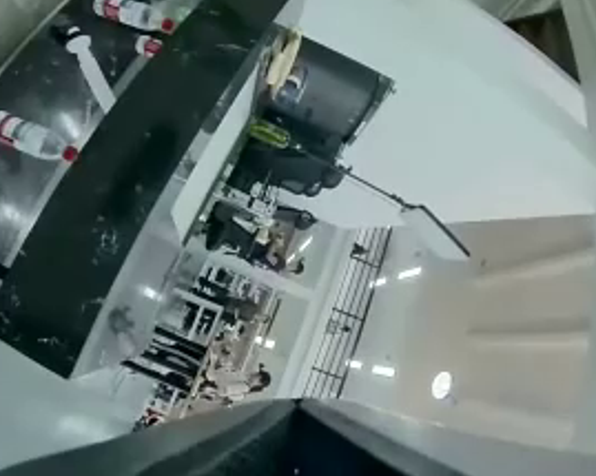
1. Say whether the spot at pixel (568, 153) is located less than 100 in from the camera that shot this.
Yes.
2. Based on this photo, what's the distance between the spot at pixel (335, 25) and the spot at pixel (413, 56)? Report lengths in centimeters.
About 36.6 cm.
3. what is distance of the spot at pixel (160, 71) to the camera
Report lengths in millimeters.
About 538 mm.
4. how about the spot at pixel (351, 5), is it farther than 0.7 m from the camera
Yes.
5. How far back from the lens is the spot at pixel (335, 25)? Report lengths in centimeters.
About 131.6 cm.
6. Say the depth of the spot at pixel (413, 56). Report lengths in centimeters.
About 131.1 cm.
